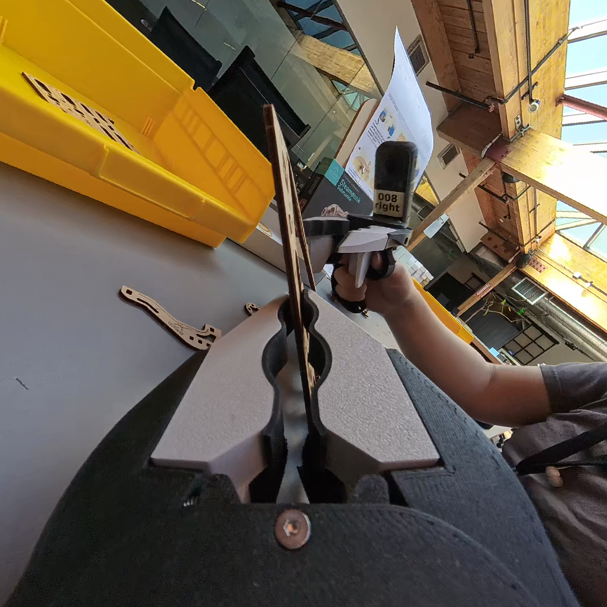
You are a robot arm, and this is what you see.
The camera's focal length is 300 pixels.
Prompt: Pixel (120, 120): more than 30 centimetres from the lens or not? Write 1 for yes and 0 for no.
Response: 1

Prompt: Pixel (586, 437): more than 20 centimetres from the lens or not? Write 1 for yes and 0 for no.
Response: 1

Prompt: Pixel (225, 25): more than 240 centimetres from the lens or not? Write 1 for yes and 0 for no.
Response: 1

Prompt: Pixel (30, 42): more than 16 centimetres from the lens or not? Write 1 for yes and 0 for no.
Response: 1

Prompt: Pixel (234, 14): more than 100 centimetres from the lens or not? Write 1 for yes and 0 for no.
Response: 1

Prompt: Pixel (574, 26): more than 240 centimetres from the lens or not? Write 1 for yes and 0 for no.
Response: 1

